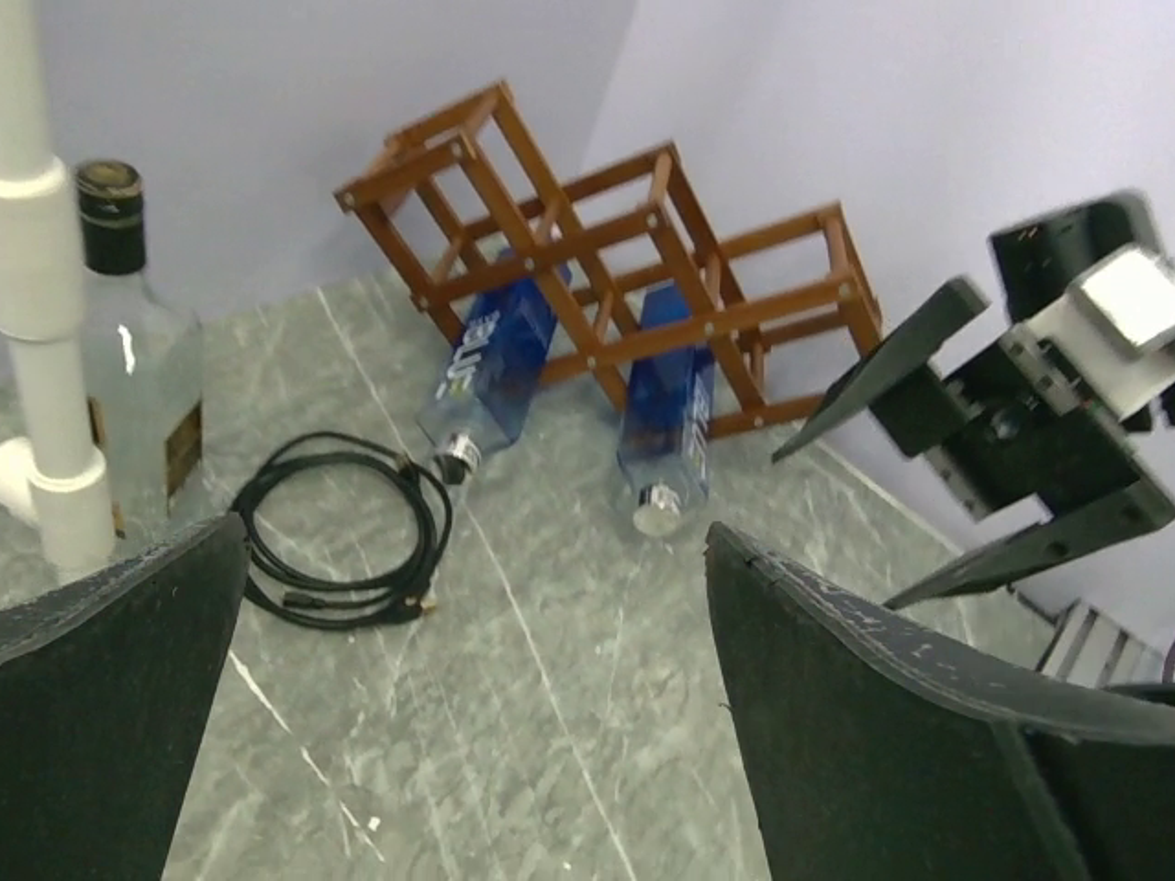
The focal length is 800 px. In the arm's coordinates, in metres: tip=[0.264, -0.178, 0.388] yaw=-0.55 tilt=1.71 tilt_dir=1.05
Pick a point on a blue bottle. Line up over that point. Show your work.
Blue bottle: pixel (472, 413)
Going straight down, the gripper lands: below the image
Offset right in the image ≈ 0.042 m
Offset up in the image ≈ 0.352 m
Image right, in the arm's axes = (cos(yaw), sin(yaw)) = (cos(-0.55), sin(-0.55)) = (0.853, -0.523)
Image up, in the arm's axes = (-sin(yaw), cos(yaw)) = (0.523, 0.853)
Move = offset right × image right + offset up × image up = 0.042 × (0.853, -0.523) + 0.352 × (0.523, 0.853) = (0.220, 0.278) m
Target = tip + move = (0.264, -0.178) + (0.220, 0.278) = (0.484, 0.100) m
Length of the move = √(0.220² + 0.278²) = 0.355 m
Lined up to begin with (within 0.02 m)? 0.355 ≥ 0.02, so no
